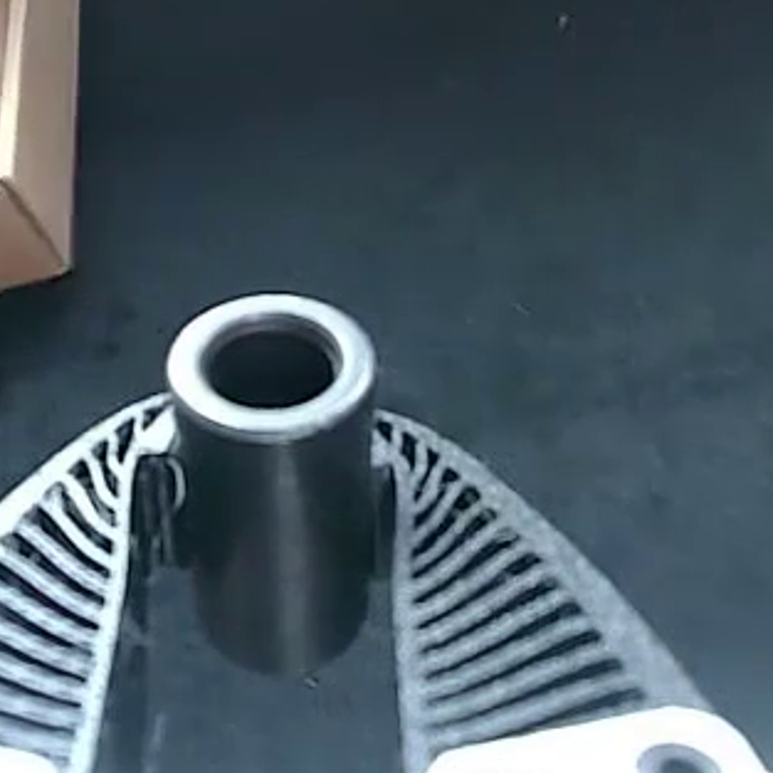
[request] Width of the grey sleeve please. A rough figure will do. Tell me briefly.
[reply] The width of the grey sleeve is 2 cm.
[request] Tell me how far into the scene the grey sleeve sits, measured from the camera. A rough figure will do. Tell me briefly.
[reply] The distance between the lens and the grey sleeve is 10 cm.
